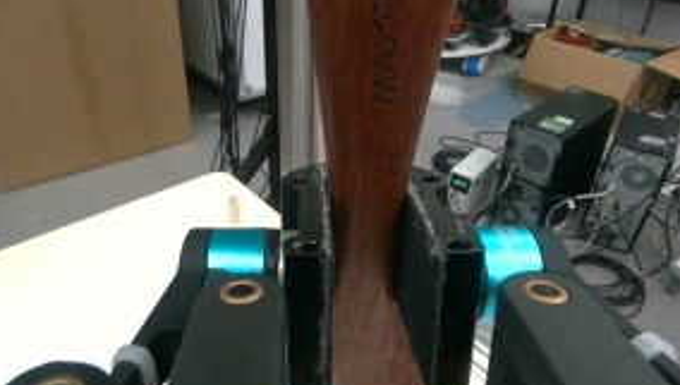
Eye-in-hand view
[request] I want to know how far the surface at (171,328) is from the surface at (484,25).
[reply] 3.1m
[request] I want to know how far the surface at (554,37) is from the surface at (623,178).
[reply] 1.2m
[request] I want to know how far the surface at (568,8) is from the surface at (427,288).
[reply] 3.2m
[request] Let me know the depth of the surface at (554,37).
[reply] 2.5m
